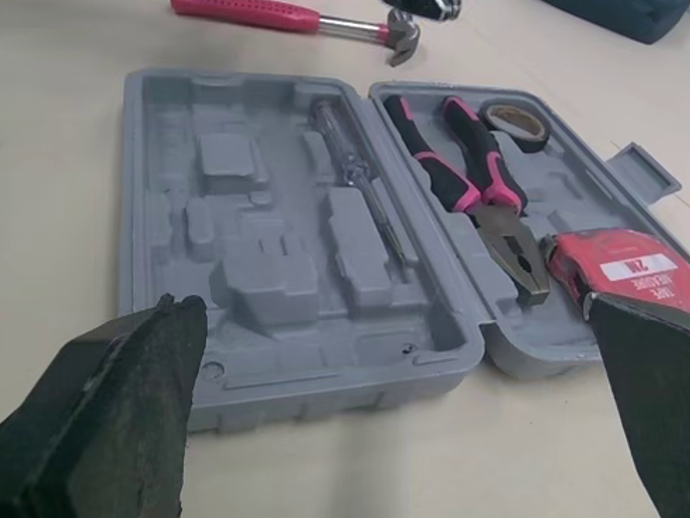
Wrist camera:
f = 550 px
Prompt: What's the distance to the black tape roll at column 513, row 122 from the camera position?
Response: 33.4 cm.

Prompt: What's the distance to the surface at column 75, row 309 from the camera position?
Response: 19.2 cm.

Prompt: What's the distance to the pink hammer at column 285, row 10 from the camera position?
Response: 39.6 cm.

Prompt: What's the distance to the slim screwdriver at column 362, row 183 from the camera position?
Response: 25.9 cm.

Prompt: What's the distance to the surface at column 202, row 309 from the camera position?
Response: 10.6 cm.

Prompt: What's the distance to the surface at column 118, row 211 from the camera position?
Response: 23.1 cm.

